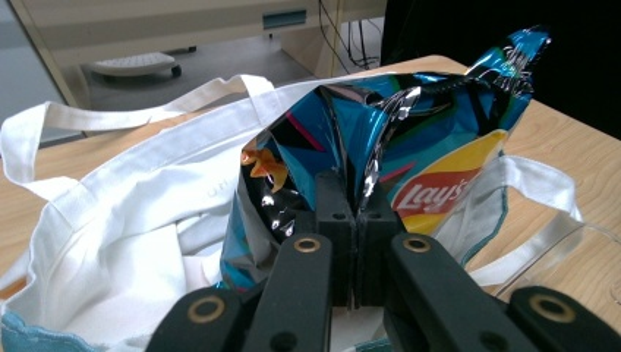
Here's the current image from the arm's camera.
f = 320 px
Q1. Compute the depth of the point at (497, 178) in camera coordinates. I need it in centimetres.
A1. Roughly 19.1 centimetres

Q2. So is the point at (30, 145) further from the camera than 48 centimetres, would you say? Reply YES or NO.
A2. NO

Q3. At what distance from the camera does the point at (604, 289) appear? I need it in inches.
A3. Roughly 10.2 inches

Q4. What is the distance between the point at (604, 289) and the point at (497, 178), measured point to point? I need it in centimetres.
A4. Roughly 17.0 centimetres

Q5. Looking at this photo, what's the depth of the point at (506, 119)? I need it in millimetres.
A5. Roughly 111 millimetres

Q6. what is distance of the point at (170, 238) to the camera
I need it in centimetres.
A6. Roughly 25.2 centimetres

